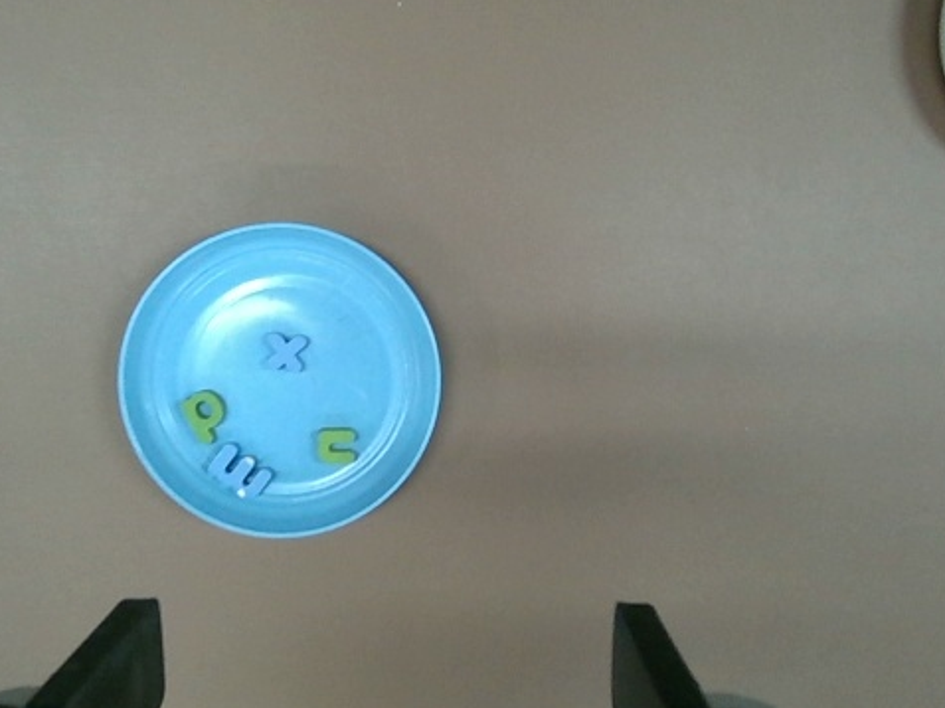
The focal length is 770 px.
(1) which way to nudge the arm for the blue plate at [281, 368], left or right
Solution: left
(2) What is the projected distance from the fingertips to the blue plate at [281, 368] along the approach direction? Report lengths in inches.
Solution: 13.3
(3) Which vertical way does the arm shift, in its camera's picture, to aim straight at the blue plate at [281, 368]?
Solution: up
